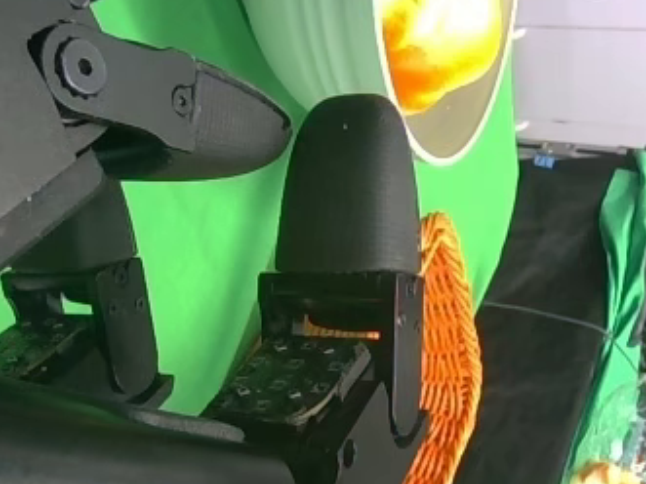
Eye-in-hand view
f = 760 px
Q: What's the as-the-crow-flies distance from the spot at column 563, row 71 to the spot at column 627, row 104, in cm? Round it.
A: 25 cm or so.
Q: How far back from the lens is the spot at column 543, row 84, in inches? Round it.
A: The spot at column 543, row 84 sits about 107 in away.
